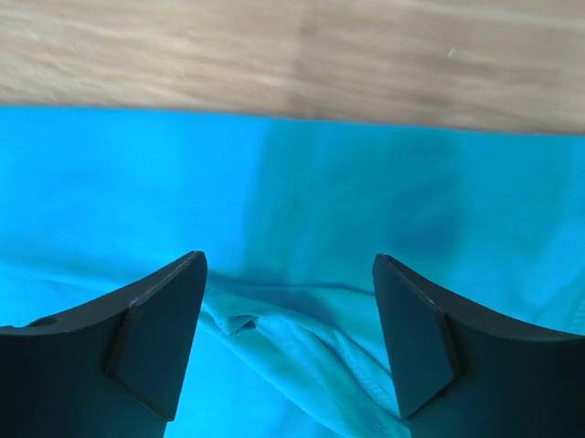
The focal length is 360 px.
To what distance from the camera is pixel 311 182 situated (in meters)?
0.180

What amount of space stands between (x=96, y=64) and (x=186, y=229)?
0.117m

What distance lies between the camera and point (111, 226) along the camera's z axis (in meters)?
0.231

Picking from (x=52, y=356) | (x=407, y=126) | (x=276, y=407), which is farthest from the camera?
(x=276, y=407)

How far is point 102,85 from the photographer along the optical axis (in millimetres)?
218

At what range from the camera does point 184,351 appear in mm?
122

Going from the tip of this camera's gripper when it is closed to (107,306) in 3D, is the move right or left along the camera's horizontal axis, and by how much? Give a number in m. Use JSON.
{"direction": "left", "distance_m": 0.042}

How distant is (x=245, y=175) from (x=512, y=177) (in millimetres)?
126

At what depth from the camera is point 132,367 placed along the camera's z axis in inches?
3.29

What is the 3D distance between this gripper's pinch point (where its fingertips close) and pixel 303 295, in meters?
0.045

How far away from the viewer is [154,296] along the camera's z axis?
9.5 centimetres

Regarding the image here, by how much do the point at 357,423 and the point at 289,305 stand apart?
69 mm

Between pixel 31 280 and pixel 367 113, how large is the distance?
27.1 cm

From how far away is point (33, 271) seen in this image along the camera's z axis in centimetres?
26.3

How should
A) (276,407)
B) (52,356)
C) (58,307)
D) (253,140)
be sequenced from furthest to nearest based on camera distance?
(58,307) > (276,407) > (253,140) > (52,356)

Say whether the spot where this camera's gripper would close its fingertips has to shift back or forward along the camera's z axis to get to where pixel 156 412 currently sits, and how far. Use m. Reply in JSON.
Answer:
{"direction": "back", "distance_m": 0.051}

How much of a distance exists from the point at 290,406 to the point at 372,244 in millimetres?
110

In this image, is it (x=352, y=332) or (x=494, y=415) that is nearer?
(x=494, y=415)

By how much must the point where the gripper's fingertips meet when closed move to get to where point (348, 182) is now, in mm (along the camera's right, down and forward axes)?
(29, -36, 24)

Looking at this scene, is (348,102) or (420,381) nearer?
(420,381)

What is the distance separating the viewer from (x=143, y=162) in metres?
0.214

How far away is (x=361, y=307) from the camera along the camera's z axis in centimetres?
17.9

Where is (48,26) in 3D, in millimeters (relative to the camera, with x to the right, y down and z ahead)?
(-155, -122, 224)

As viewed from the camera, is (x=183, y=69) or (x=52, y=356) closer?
(x=52, y=356)

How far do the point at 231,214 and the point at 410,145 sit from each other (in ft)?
0.327

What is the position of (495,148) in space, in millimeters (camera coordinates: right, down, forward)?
(86, -30, 151)

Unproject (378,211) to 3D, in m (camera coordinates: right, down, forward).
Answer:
(0.040, -0.003, 0.170)
